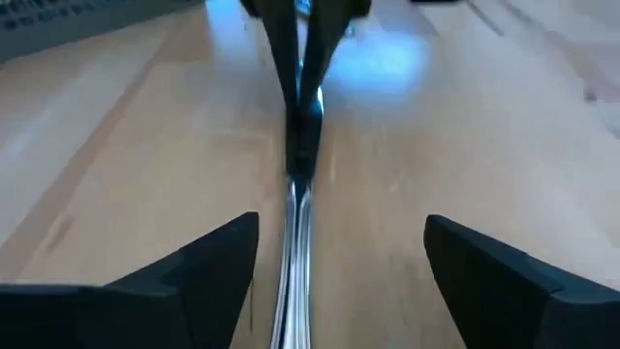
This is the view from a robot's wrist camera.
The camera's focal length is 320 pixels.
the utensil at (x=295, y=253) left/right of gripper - Left
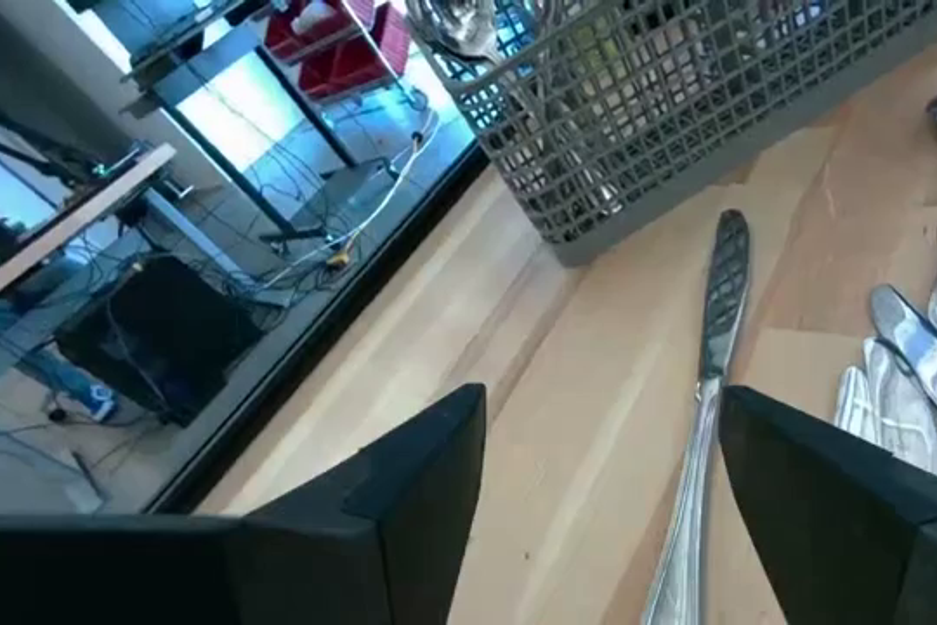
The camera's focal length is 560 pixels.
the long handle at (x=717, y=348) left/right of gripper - Right
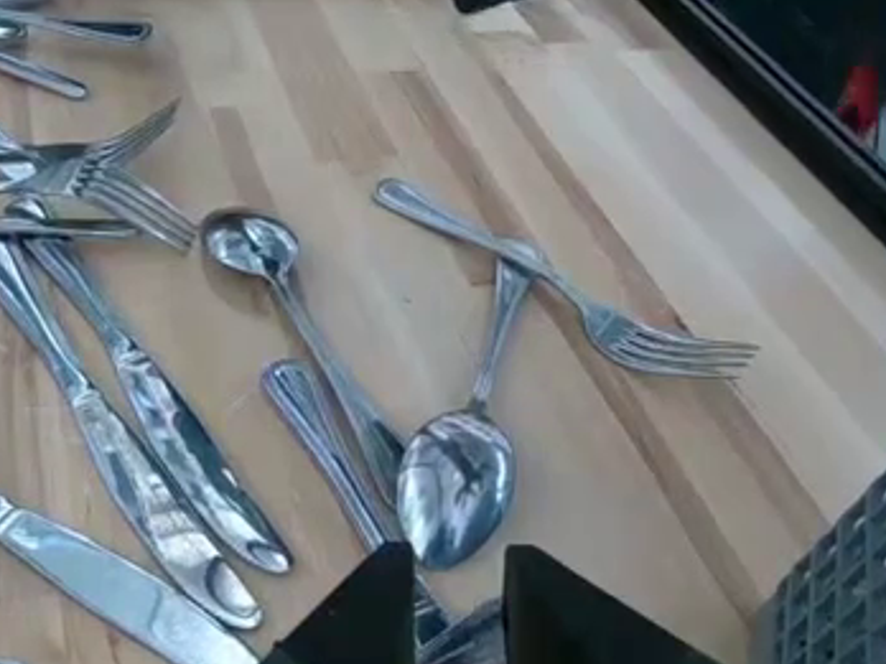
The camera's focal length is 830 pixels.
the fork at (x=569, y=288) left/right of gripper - Right
